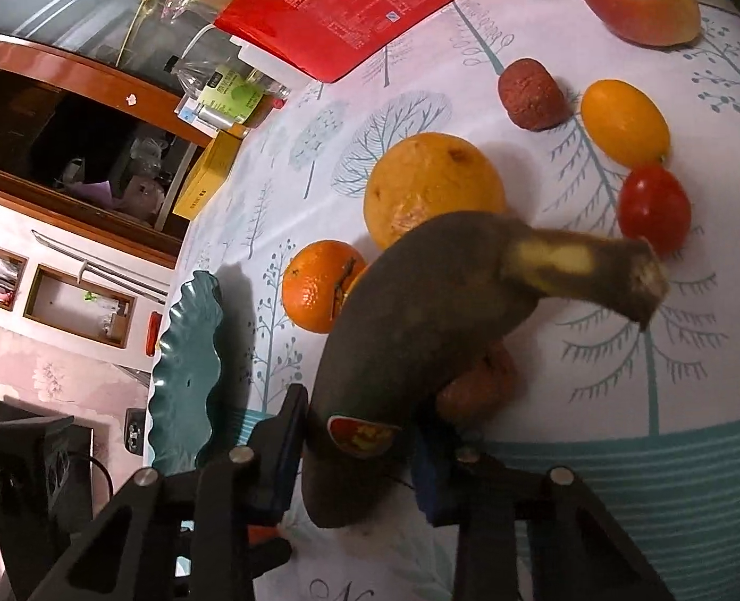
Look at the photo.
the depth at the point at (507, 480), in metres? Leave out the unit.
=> 0.066
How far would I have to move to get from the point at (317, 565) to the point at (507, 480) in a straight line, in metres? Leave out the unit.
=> 0.128
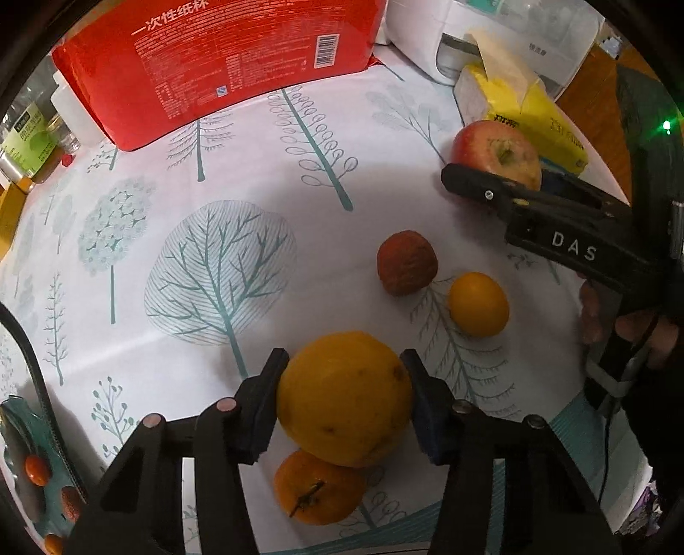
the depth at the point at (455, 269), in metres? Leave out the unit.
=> 0.147
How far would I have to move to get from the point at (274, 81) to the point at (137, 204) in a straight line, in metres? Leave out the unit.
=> 0.158
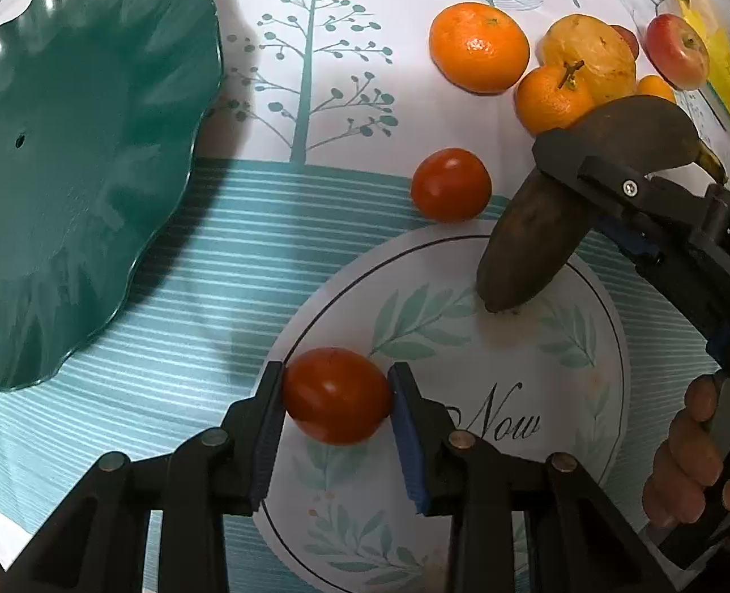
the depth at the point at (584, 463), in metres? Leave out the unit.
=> 0.148
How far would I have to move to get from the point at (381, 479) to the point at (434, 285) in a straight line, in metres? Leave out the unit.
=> 0.083
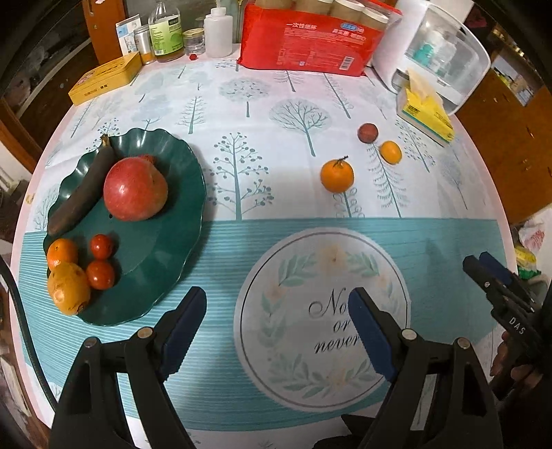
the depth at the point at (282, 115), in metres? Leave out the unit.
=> 0.280
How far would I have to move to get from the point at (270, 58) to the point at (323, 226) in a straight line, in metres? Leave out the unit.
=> 0.334
